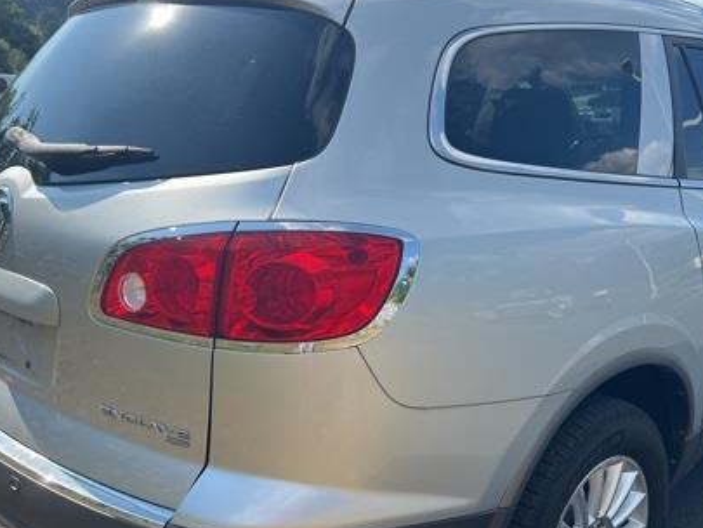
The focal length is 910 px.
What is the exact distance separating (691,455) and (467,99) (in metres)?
1.50

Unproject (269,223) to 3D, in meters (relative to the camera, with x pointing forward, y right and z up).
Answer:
(1.80, -0.16, 0.08)

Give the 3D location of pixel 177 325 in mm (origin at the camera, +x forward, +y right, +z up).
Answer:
(1845, -345, -124)

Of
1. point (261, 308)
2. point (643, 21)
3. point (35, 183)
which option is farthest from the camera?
point (643, 21)

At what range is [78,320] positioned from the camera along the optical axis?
6.62ft

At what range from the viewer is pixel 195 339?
1827mm

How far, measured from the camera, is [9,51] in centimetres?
6720

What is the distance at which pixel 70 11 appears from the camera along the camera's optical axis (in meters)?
2.77

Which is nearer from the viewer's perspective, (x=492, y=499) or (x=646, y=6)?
(x=492, y=499)

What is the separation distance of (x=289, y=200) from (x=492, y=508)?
83 centimetres

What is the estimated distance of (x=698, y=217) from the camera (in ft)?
8.67

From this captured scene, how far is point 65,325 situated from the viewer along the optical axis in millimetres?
2058

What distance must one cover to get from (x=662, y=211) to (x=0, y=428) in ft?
6.00

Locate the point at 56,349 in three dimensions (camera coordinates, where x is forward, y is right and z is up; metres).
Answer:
(2.10, -0.66, -0.20)

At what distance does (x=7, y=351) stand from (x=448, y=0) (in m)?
1.38

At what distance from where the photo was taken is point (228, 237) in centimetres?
180

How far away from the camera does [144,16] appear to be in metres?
2.35

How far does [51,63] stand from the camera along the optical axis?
258 centimetres

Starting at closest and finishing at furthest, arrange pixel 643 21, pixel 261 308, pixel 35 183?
pixel 261 308
pixel 35 183
pixel 643 21

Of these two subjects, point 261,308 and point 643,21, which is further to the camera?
point 643,21

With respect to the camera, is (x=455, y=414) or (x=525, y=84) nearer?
(x=455, y=414)

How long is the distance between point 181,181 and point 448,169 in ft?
1.89

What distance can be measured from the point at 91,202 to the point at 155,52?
1.43ft
